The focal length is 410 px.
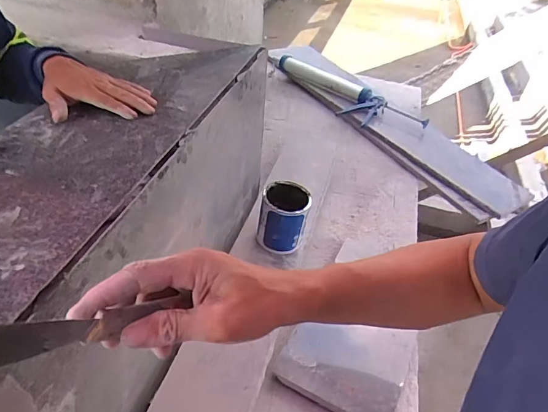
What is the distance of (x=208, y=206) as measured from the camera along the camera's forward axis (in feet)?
2.583

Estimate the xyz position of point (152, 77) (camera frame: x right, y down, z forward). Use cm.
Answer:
(-21.3, -22.4, 73.6)

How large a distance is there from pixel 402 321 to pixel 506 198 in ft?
3.768

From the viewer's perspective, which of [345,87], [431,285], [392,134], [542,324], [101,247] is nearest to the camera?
[542,324]

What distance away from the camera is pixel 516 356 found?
0.259 metres

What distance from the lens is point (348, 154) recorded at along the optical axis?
4.474 feet

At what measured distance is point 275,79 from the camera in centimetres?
186.4

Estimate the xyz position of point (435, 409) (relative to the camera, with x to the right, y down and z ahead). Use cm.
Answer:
(62.7, 78.9, 157.4)

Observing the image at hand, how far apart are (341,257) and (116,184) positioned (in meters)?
0.624

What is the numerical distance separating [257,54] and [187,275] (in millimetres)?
672

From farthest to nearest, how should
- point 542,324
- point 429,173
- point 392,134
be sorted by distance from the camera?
1. point 392,134
2. point 429,173
3. point 542,324

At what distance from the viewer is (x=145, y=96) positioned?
2.119ft

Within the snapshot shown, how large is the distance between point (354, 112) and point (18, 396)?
55.63 inches

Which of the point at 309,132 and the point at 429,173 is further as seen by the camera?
the point at 309,132

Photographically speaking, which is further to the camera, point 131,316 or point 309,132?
point 309,132

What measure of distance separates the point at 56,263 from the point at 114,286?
15.0 cm

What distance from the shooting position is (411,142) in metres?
1.490

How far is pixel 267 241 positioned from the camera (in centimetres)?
88.7

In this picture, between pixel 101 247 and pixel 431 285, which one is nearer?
pixel 431 285

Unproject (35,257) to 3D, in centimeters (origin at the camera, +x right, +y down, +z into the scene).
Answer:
(-22.7, 4.9, 39.8)

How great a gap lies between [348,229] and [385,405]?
47.8cm

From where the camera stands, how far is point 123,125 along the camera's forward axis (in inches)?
23.77

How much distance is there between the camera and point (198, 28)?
4.274 feet
